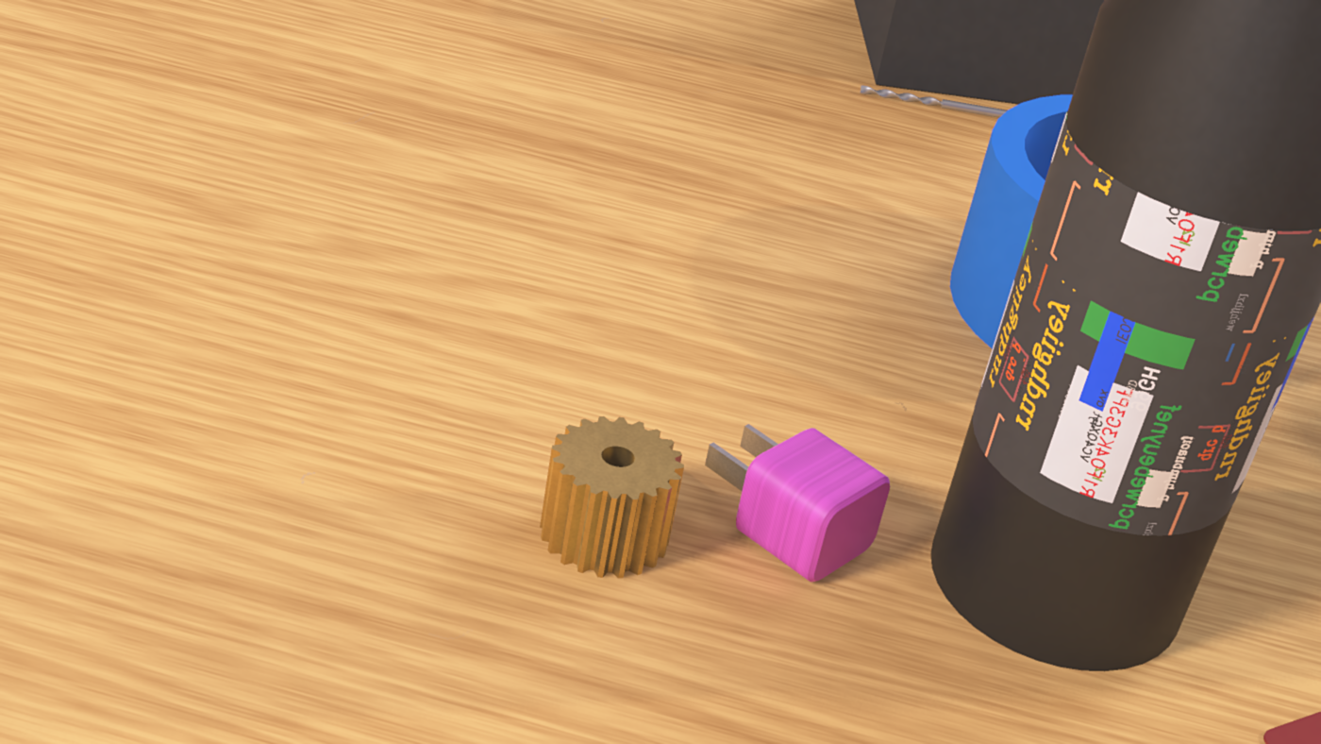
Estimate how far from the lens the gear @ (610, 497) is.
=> 15.3 inches.
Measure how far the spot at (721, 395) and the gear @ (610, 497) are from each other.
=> 3.3 inches.
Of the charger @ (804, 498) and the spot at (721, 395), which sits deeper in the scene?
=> The spot at (721, 395).
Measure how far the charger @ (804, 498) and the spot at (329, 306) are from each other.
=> 5.7 inches.
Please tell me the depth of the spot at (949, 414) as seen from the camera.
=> 18.7 inches.
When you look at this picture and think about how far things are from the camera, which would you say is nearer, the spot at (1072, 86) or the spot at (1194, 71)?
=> The spot at (1194, 71).
